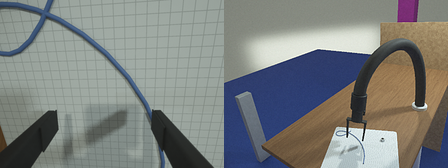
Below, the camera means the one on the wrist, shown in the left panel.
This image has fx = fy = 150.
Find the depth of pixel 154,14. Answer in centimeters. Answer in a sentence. The camera is 12.2 cm from pixel 154,14.
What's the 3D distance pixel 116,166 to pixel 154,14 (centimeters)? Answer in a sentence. The distance is about 16.5 cm.
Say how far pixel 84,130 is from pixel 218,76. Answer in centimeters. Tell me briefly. Around 13.8 cm.
